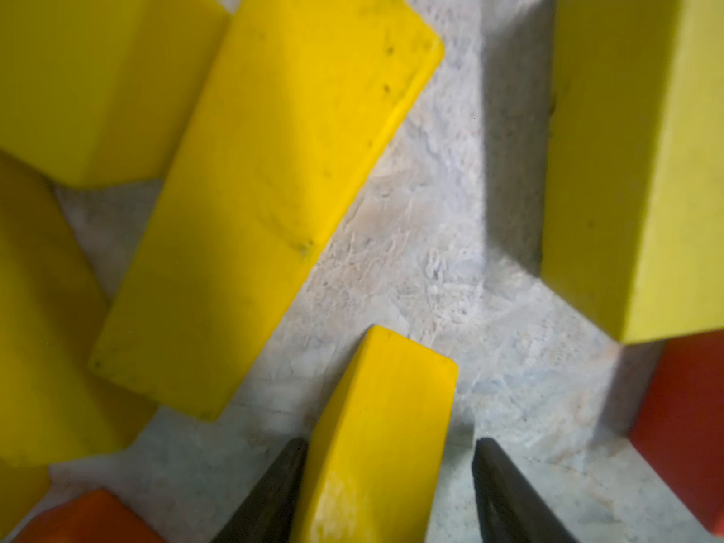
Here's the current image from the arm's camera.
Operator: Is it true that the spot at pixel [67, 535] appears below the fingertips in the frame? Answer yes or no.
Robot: Yes.
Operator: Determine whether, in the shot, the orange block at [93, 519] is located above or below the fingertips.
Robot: Below.
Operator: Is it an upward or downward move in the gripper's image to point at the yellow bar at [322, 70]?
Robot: Up.
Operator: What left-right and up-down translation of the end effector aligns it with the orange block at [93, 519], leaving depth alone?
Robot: Left by 89 millimetres, then down by 14 millimetres.
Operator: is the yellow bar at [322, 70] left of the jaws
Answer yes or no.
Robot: Yes.
